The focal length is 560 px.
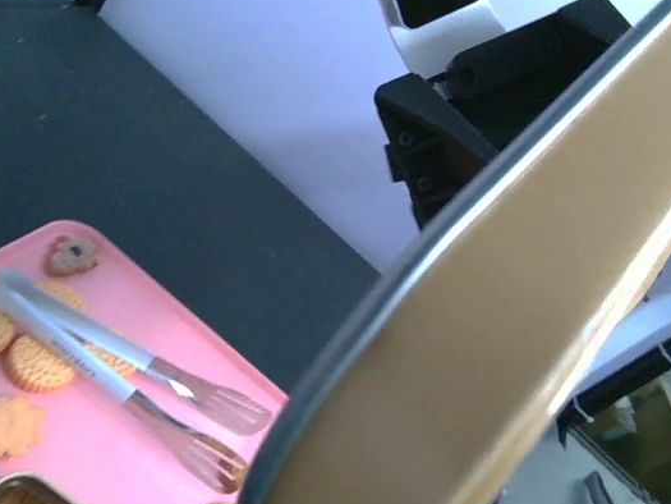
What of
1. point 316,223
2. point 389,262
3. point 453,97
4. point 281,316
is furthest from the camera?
point 389,262

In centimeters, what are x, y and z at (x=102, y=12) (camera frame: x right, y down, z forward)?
(-36.8, -37.9, 87.3)

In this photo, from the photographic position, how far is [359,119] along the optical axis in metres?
0.835

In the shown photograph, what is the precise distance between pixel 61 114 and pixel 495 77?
1.747 feet

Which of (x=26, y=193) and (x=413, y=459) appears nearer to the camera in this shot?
(x=413, y=459)

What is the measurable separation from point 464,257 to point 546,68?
0.198m

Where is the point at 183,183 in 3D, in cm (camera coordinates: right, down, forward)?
(-18.5, -8.3, 67.6)

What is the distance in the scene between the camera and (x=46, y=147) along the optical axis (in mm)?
559

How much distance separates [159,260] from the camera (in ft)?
1.843

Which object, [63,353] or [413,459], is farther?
[63,353]

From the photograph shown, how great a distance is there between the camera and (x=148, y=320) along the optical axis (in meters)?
0.496

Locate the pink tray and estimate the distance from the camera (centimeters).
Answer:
(109,439), 40.0 centimeters

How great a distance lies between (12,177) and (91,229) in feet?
0.279

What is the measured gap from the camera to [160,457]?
41.8cm

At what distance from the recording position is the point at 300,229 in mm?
790

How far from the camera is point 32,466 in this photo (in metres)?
0.352

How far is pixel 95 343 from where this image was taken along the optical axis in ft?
1.416

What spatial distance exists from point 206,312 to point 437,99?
15.82 inches
